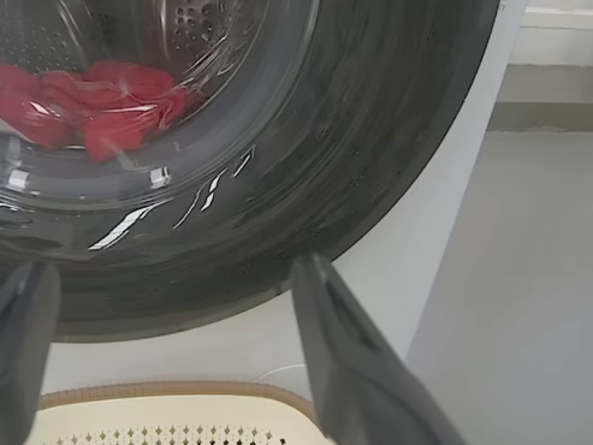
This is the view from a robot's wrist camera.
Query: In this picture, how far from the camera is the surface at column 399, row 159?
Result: 41.1 centimeters
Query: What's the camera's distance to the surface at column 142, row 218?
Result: 43.0 centimeters
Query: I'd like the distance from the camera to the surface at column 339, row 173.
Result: 42.0 centimeters
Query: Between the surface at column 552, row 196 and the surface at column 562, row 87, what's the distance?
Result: 45.6 centimeters
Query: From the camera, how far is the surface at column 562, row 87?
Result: 160.5 centimeters
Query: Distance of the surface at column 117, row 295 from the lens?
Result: 42.9 centimeters
